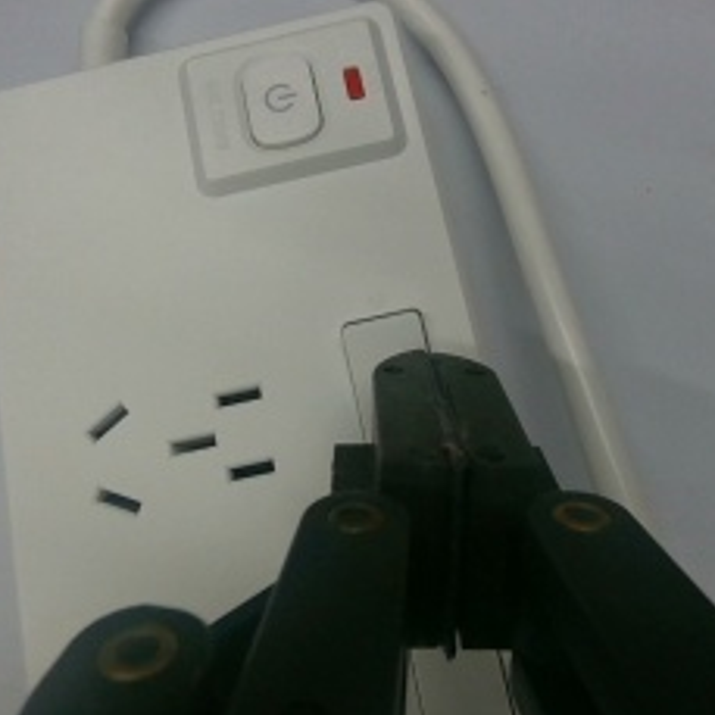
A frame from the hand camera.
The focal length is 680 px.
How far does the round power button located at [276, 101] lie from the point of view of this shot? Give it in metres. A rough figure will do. 0.12 metres
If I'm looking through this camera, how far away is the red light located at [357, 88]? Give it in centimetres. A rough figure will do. 12 centimetres
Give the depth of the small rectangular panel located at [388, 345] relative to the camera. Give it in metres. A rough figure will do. 0.11 metres
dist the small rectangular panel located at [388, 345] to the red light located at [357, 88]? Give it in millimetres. 47 millimetres
